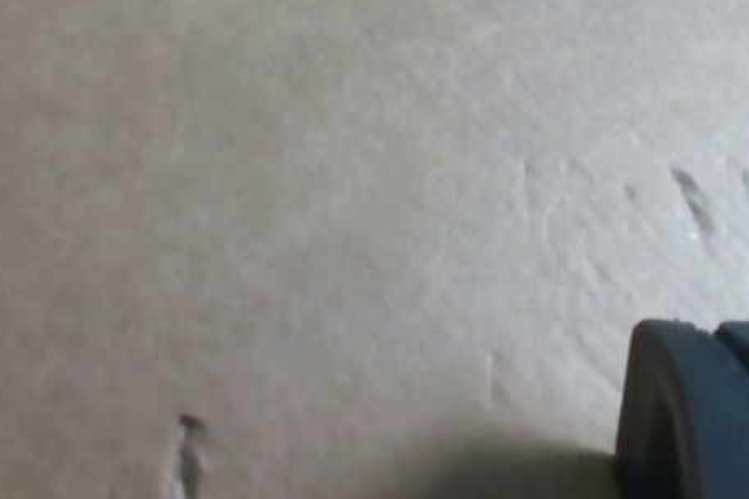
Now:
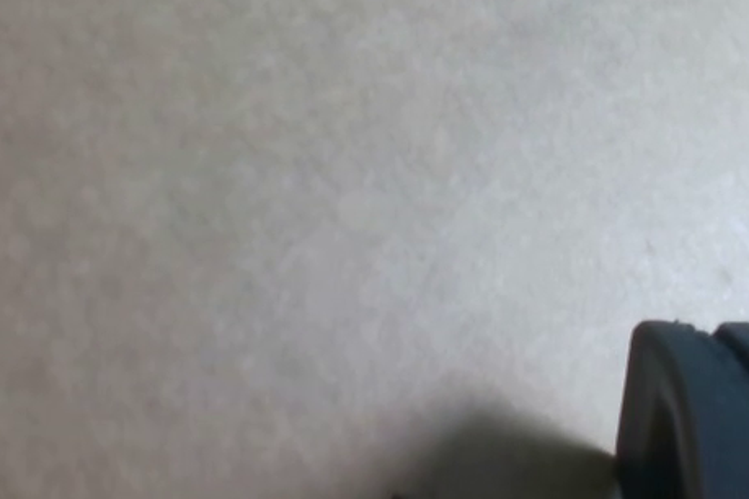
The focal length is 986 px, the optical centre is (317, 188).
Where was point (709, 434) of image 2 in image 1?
on the gripper
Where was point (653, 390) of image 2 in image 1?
on the gripper
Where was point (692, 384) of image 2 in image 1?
on the gripper
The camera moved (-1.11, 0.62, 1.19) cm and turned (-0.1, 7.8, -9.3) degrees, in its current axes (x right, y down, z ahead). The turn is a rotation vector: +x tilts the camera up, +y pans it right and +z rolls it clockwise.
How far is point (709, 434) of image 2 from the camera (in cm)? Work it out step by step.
Same point in image 1: it moves with the camera, so can't triangulate
Depth ~ 8.9 cm
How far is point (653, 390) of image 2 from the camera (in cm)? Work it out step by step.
Same point in image 1: it moves with the camera, so can't triangulate
Depth ~ 10.5 cm
